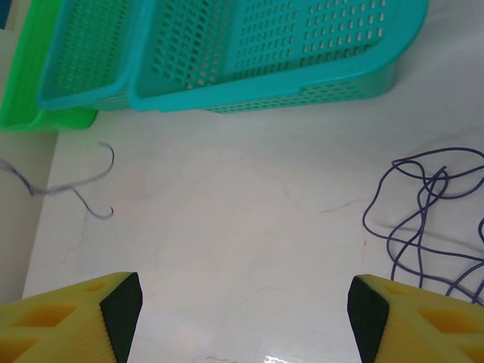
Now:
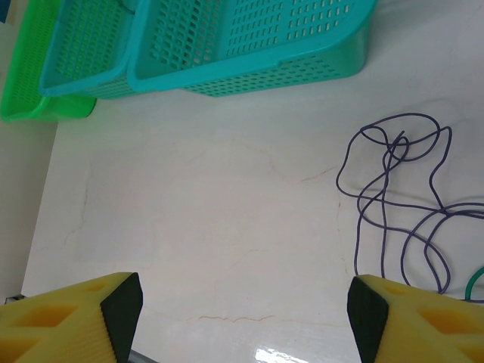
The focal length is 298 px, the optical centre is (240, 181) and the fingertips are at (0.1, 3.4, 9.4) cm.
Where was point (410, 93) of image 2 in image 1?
[450, 120]
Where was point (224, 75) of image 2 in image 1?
[235, 99]
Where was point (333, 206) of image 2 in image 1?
[358, 245]
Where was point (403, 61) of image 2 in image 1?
[440, 83]
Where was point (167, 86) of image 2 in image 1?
[170, 107]
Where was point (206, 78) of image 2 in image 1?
[213, 101]
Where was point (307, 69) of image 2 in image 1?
[329, 91]
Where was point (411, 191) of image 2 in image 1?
[451, 234]
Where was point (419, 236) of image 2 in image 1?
[464, 289]
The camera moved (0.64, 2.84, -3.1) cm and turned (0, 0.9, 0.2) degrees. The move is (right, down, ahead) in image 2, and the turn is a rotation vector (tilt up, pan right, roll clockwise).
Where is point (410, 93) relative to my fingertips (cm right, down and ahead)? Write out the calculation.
In image 1: (450, 120)
Lens distortion: small
Without the rotation = (450, 120) rotated by (0, -0.9, -0.2) degrees = (443, 120)
Shift in x = 443 - 410 = 33 px
Pixels from centre = 443 - 240 = 203 px
Depth = (focal length * move right - pixels from centre * move ahead) / shift = (298 * 0.64 - 203 * (-3.1)) / 33 = (190.72 - (-629.3)) / 33 = 820.02 / 33 = 24.8 cm
Right of the camera: about 14.3 cm
Down from the camera: about -7.4 cm
Offset = (right, down, depth) - fingertips = (14.3, -7.4, 24.8) - (0.1, 3.4, 9.4) = (14.2, -10.8, 15.4) cm
Between the fingers? no
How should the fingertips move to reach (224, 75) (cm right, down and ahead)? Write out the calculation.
In image 1: (235, 99)
Lens distortion: small
Without the rotation = (235, 99) rotated by (0, -0.9, -0.2) degrees = (230, 99)
Shift in y = 99 - 75 = 24 px
Pixels from centre = 99 - 181 = -82 px
Depth = (focal length * move down - pixels from centre * move ahead) / shift = (298 * 2.84 - (-82) * (-3.1)) / 24 = (846.32 - 254.2) / 24 = 592.12 / 24 = 24.7 cm
Right of the camera = (x - centre x) * depth / focal length = (224 - 240) * 24.7 / 298 = -1.3 cm
Down from the camera = (y - centre y) * depth / focal length = (75 - 181) * 24.7 / 298 = -8.8 cm
Offset = (right, down, depth) - fingertips = (-1.3, -8.8, 24.7) - (0.1, 3.4, 9.4) = (-1.4, -12.2, 15.3) cm
Between the fingers? no
